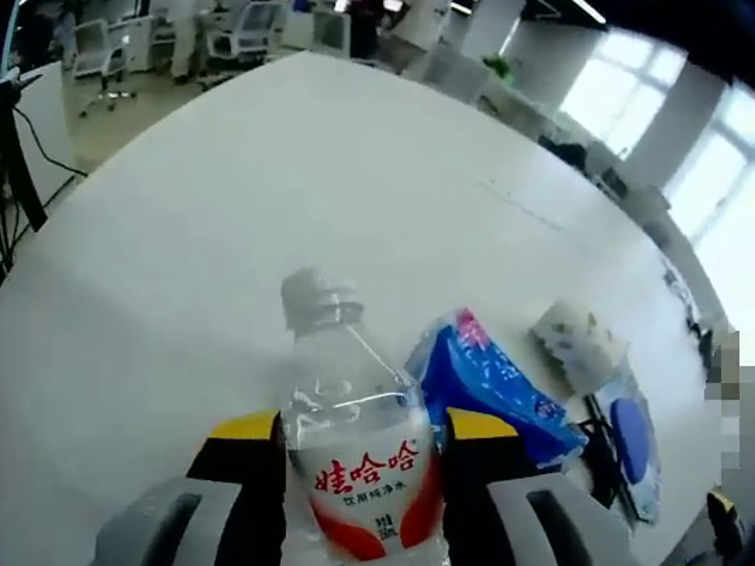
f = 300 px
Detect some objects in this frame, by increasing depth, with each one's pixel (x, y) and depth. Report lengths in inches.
blue plastic package: [457, 363], 6.4 in
green potted plant: [497, 64], 93.7 in

